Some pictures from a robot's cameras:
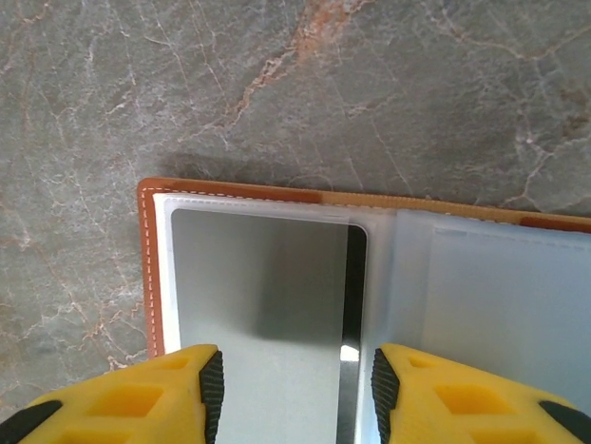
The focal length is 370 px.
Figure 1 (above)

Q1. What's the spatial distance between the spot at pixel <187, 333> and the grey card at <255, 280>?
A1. 3 centimetres

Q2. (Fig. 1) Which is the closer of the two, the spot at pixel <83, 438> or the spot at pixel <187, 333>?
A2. the spot at pixel <83, 438>

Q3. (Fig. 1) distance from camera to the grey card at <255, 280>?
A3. 10 centimetres

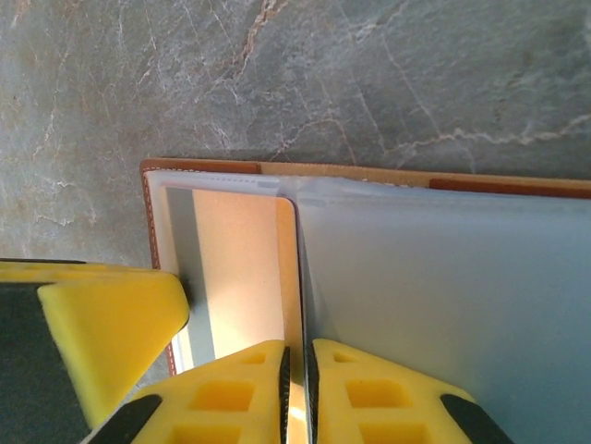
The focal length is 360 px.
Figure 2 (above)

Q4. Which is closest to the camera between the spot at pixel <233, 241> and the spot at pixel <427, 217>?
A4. the spot at pixel <427, 217>

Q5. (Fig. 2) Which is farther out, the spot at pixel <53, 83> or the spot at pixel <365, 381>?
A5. the spot at pixel <53, 83>

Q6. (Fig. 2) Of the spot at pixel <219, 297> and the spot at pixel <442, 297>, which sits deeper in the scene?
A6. the spot at pixel <219, 297>

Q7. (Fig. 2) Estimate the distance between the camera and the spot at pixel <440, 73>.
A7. 6 centimetres

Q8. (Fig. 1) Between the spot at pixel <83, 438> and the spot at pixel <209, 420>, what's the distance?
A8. 3 centimetres

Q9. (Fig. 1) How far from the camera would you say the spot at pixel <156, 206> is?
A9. 11 centimetres

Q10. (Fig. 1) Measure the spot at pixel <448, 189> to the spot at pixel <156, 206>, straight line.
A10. 8 centimetres

